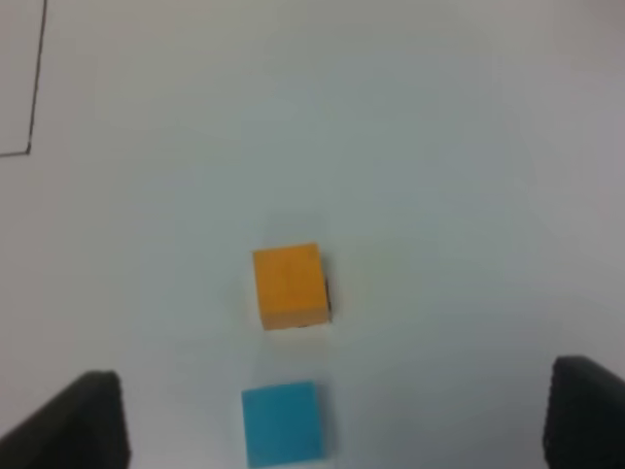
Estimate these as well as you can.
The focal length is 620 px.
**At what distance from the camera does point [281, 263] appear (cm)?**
Roughly 36.8 cm.

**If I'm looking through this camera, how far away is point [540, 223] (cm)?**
Roughly 42.6 cm.

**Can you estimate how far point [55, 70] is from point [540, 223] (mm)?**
Roughly 375 mm.

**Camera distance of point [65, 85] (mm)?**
Roughly 475 mm.

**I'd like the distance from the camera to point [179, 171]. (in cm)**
Roughly 44.3 cm.

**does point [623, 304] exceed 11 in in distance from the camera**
Yes.

